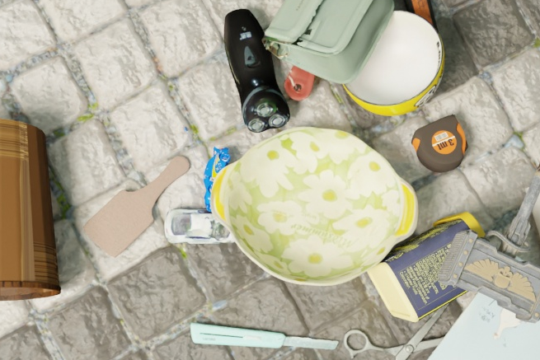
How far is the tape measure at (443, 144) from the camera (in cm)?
87.5
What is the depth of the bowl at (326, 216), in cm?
81.8
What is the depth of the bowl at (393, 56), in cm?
85.1
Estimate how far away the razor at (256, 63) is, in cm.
84.1
